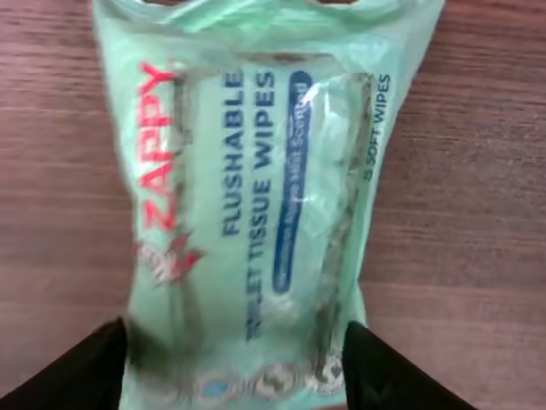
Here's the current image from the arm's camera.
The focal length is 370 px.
What is the Euclidean distance between the wipes pack at pixel (249, 216) and the spot at (40, 68), in centimeters? A rough figure will do. Return JSON.
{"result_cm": 7}
As seen in the photo, which lies farther from the camera: the spot at (431, 391) or the spot at (542, 310)? Return JSON.
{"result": "spot at (542, 310)"}
How big is the depth gap between the spot at (453, 362) and the spot at (16, 238), in centimeters? A rough figure will do. Return JSON.
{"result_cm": 3}
the camera and the spot at (379, 324) more than 9 cm apart? Return JSON.
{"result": true}
Measure how far the spot at (424, 90) and the spot at (379, 324) are from each other. Report lengths in centimeters. A rough figure will do. Return JSON.
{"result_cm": 8}
which one is more distant the spot at (424, 90) or the wipes pack at pixel (249, 216)
Return JSON.
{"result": "spot at (424, 90)"}
how far away is the spot at (40, 68) from the camera in this shot
Report lengths in centimeters. A rough figure will do. Return JSON.
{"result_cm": 9}
